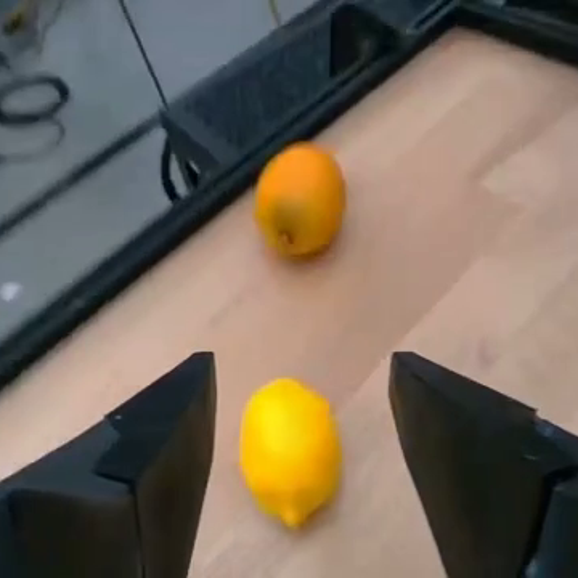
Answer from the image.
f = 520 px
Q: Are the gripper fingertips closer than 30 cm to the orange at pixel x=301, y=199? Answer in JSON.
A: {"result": true}
